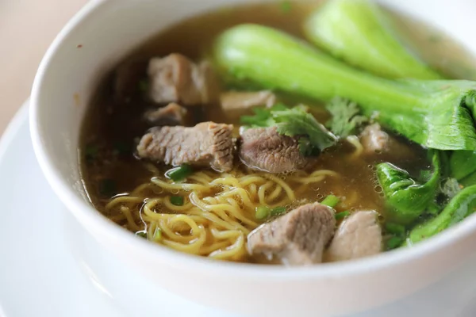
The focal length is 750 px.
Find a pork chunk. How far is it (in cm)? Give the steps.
Pixel: (190, 145)
Opposite edges: (139, 144), (234, 147)
Span in the image = √((234 − 139)² + (147 − 144)²) = 95 px
Actual span ≈ 3.4 cm
Distance = focal length × actual span / span in the image = 750 × 3.4 / 95 = 26.8 cm
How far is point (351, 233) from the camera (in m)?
0.235
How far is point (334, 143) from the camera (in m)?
0.271
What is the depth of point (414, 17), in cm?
31.6
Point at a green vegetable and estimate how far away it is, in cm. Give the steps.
Pixel: (293, 127)
Opposite edges: (243, 116), (335, 143)
Span in the image = √((335 − 243)² + (143 − 116)²) = 96 px
Actual span ≈ 3.4 cm
Distance = focal length × actual span / span in the image = 750 × 3.4 / 96 = 26.6 cm
